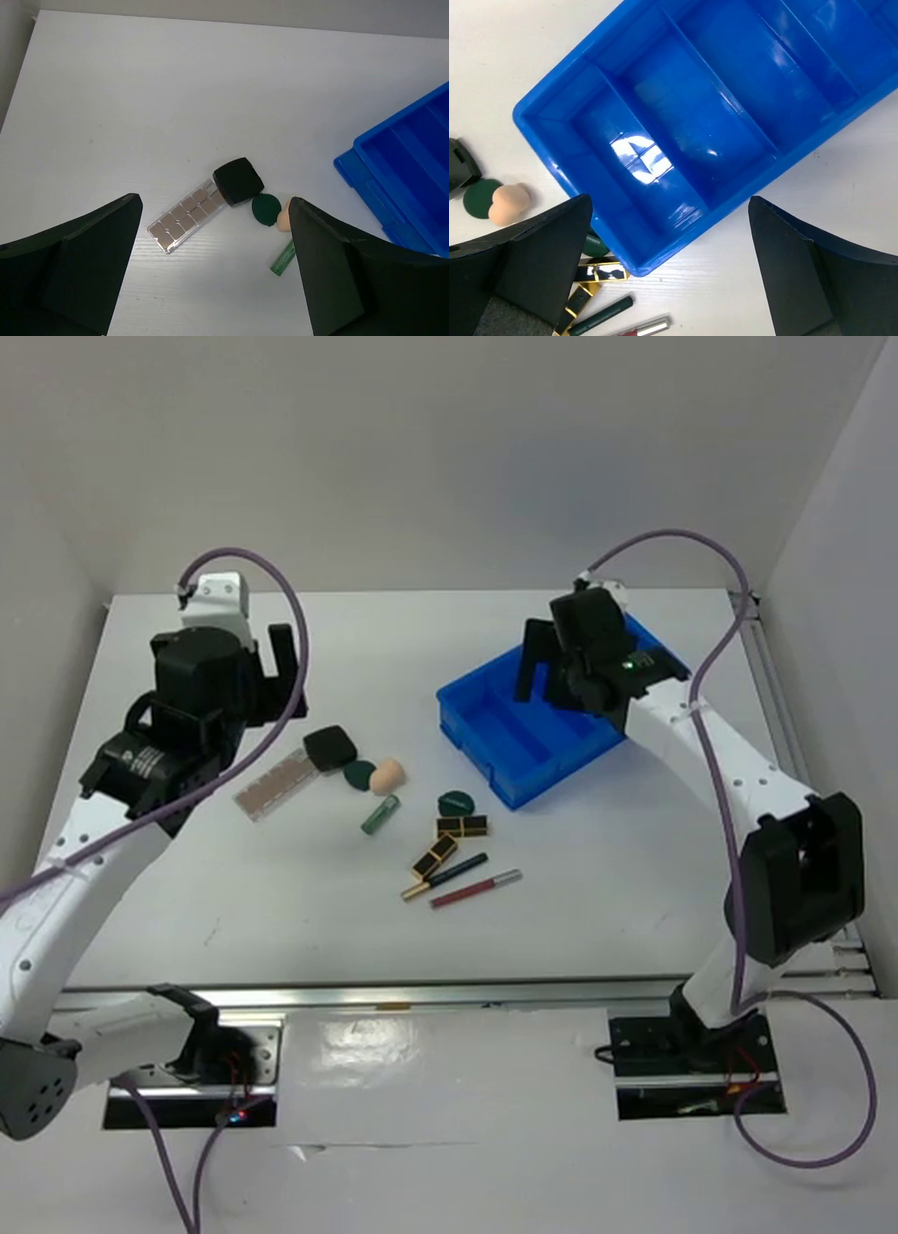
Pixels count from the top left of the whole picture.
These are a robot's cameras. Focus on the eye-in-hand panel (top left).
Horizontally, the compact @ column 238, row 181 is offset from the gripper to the right.
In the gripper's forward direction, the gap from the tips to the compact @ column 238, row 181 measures 181 millimetres.
